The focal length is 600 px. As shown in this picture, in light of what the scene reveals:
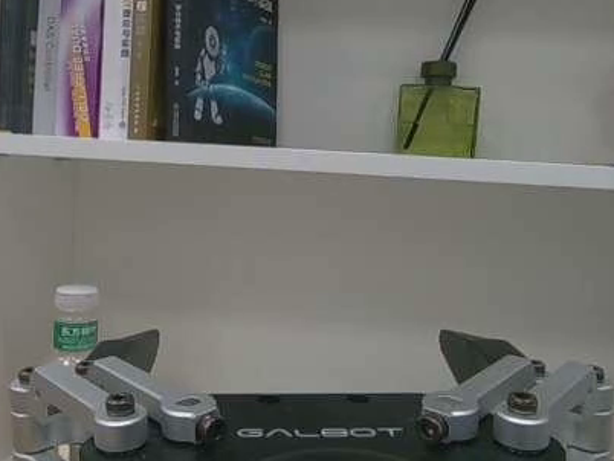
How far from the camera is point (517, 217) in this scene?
71.2 centimetres

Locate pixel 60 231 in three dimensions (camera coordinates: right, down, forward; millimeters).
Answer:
(-297, 1, 705)

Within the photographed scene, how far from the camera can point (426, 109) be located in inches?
26.24

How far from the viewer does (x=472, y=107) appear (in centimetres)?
65.9

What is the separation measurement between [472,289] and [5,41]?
56.8 cm

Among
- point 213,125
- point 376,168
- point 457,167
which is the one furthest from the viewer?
point 213,125

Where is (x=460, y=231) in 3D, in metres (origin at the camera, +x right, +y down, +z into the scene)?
(0.178, 0.001, 0.717)

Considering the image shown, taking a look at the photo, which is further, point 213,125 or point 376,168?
point 213,125

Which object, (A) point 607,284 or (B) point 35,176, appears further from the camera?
(A) point 607,284

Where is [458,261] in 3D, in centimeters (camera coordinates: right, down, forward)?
(17.7, 3.6, 72.0)

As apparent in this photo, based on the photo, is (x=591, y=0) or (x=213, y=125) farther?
(x=591, y=0)

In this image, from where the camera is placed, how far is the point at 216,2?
578 millimetres

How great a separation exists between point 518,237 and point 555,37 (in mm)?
232

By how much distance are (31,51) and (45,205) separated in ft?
0.585

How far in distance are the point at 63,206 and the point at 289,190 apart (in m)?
0.272

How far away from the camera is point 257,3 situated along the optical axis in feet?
2.130

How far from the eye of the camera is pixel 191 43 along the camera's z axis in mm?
538

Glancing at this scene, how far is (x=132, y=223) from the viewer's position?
0.735 metres

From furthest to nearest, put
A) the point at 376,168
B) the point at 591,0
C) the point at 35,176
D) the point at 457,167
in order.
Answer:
the point at 591,0 > the point at 35,176 > the point at 457,167 > the point at 376,168

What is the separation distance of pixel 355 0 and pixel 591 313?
455mm

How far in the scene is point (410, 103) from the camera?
0.665 metres

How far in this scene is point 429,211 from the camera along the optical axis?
0.716 meters

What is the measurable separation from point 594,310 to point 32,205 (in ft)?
2.115
